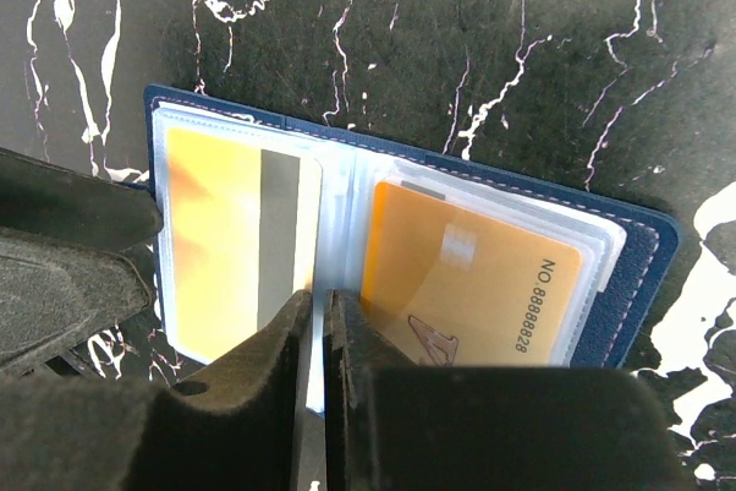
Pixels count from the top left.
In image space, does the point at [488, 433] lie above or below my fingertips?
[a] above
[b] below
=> b
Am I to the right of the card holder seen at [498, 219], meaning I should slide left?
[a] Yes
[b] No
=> b
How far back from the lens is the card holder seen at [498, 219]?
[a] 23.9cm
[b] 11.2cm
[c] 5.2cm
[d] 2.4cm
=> b
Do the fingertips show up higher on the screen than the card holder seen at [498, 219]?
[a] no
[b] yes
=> a
